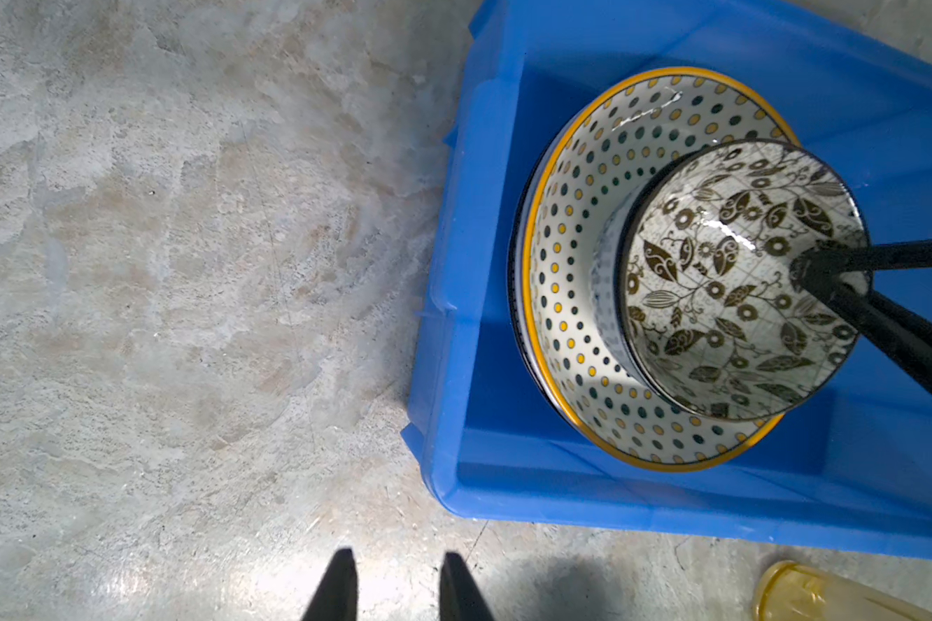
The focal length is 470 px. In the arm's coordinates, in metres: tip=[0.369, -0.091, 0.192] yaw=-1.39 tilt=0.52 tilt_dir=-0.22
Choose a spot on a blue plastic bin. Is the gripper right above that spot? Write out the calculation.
Blue plastic bin: pixel (869, 475)
Where the gripper would land: (322, 399)
Offset right in the picture ≈ 0.380 m
Offset up in the picture ≈ -0.062 m
Picture right, in the arm's axes = (cos(yaw), sin(yaw)) = (cos(-1.39), sin(-1.39)) = (0.180, -0.984)
Picture up, in the arm's axes = (-sin(yaw), cos(yaw)) = (0.984, 0.180)
Move = offset right × picture right + offset up × picture up = 0.380 × (0.180, -0.984) + (-0.062) × (0.984, 0.180) = (0.007, -0.385) m
Target = tip + move = (0.369, -0.091) + (0.007, -0.385) = (0.376, -0.476) m
Distance to move = √(0.007² + (-0.385)²) = 0.385 m
Lined up (within 0.02 m)? 0.385 ≥ 0.02, so no
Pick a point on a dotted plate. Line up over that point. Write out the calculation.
Dotted plate: pixel (664, 113)
Where the gripper would land: (322, 399)
Offset right in the picture ≈ 0.189 m
Offset up in the picture ≈ 0.152 m
Picture right, in the arm's axes = (cos(yaw), sin(yaw)) = (cos(-1.39), sin(-1.39)) = (0.180, -0.984)
Picture up, in the arm's axes = (-sin(yaw), cos(yaw)) = (0.984, 0.180)
Move = offset right × picture right + offset up × picture up = 0.189 × (0.180, -0.984) + 0.152 × (0.984, 0.180) = (0.184, -0.159) m
Target = tip + move = (0.369, -0.091) + (0.184, -0.159) = (0.553, -0.250) m
Distance to move = √(0.184² + (-0.159)²) = 0.243 m
Lined up to begin with (within 0.02 m)? 0.243 ≥ 0.02, so no
